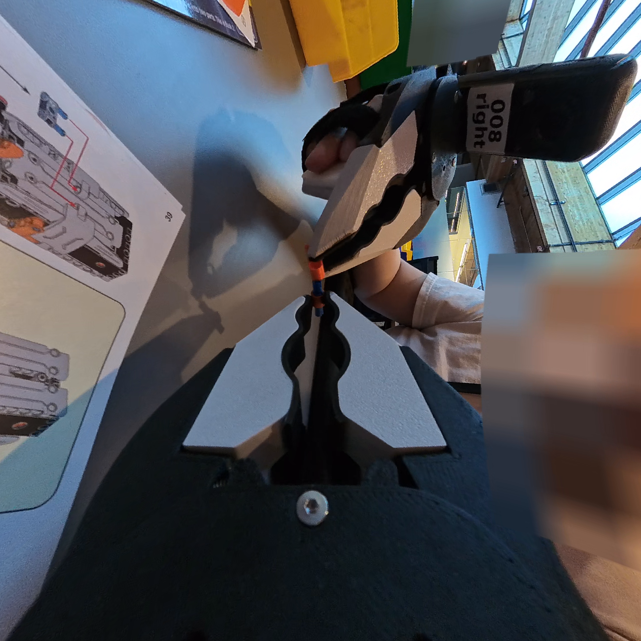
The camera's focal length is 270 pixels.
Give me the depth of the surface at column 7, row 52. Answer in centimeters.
About 7.6 cm.
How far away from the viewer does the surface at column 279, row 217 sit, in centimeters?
About 23.9 cm.
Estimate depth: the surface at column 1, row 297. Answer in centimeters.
About 7.3 cm.
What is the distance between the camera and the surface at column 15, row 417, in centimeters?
About 7.4 cm.
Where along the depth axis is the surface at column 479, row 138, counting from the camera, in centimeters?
About 19.0 cm.
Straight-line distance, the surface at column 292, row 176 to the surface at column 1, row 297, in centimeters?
About 24.5 cm.
